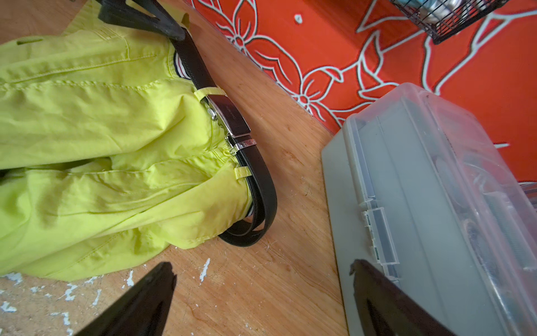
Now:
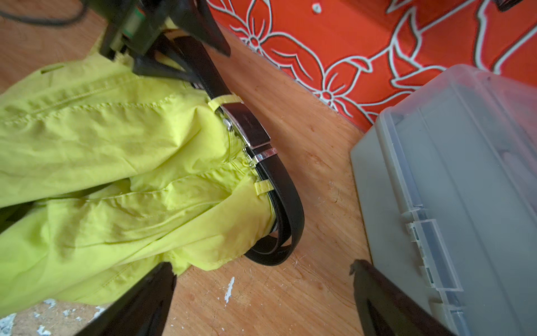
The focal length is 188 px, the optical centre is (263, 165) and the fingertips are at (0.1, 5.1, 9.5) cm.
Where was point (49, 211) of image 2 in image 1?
[30, 180]
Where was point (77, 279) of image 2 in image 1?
[59, 246]
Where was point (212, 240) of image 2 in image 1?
[193, 217]
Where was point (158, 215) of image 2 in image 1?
[141, 192]
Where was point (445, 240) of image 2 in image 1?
[389, 225]
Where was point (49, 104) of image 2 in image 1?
[30, 75]
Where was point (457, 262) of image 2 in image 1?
[397, 242]
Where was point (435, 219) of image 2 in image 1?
[383, 207]
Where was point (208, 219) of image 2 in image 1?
[191, 197]
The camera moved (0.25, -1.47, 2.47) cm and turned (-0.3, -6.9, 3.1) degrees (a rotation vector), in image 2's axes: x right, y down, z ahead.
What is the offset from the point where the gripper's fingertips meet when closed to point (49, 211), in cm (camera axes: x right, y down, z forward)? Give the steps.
Match in image 1: (30, 180)
Lens distortion: small
Corrected for the turn = (30, 180) rotated by (0.3, 6.9, -3.1) degrees = (81, 188)
Shift in x = 81 - 49 = 32 px
Pixels from centre = 81 - 263 = -182 px
Depth = (focal length * move right - pixels from centre * move ahead) / shift = (188 * 0.25 - (-182) * 2.47) / 32 = (47 - (-449.54)) / 32 = 496.54 / 32 = 15.5 cm
Right of the camera ~ -17.7 cm
Down from the camera ~ 3.6 cm
Offset = (right, down, depth) - fingertips = (-17.7, 3.6, 15.5) - (0.1, 5.1, 9.5) = (-17.8, -1.5, 6.0) cm
Between the fingers? no
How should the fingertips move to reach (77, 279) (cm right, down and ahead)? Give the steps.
Match in image 1: (59, 246)
Lens distortion: small, but non-square pixels can throw off triangulation
Depth by eye ~ 15.1 cm
Right of the camera ~ -15.0 cm
Down from the camera ~ 8.6 cm
Offset = (right, down, depth) - fingertips = (-15.0, 8.6, 15.1) - (0.1, 5.1, 9.5) = (-15.1, 3.5, 5.6) cm
Between the fingers? no
